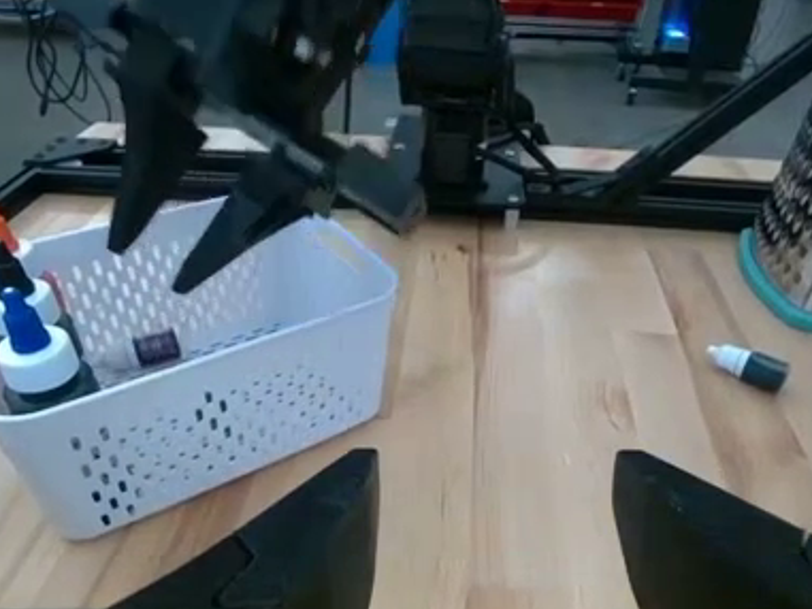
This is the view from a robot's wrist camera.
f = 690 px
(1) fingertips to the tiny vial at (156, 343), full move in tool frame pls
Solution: Go 17.8 centimetres left, 7.1 centimetres down and 29.0 centimetres forward.
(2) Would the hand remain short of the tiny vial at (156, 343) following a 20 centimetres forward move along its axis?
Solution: yes
